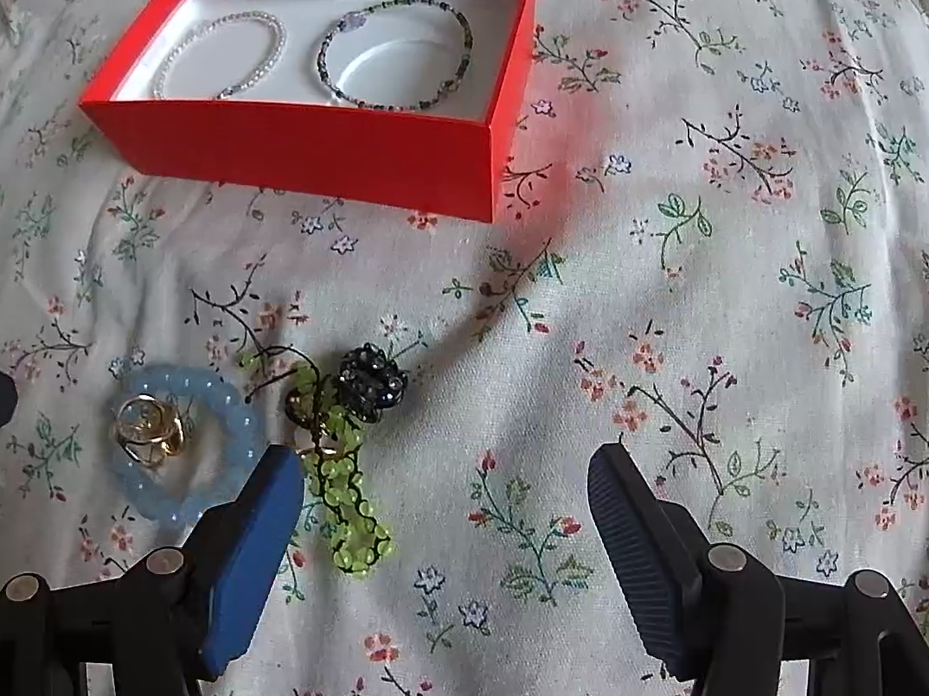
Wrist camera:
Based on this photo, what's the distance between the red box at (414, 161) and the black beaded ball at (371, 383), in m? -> They're about 0.075 metres apart.
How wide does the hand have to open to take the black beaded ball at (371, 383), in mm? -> 23 millimetres wide.
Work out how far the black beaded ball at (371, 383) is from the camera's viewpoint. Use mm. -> 174 millimetres from the camera.
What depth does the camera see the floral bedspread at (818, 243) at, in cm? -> It's roughly 17.6 centimetres from the lens.
